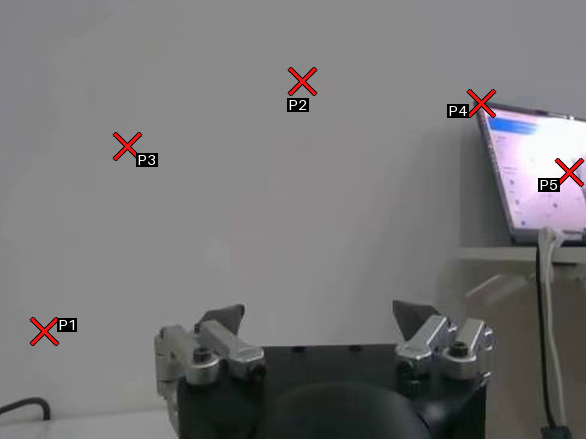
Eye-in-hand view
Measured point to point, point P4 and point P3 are 60.6 centimeters apart.
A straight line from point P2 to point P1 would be 52.3 centimeters long.
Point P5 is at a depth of 70.9 centimeters.
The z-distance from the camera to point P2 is 64.9 centimeters.
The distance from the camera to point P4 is 70.8 centimeters.
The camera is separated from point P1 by 54.1 centimeters.
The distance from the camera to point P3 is 57.4 centimeters.
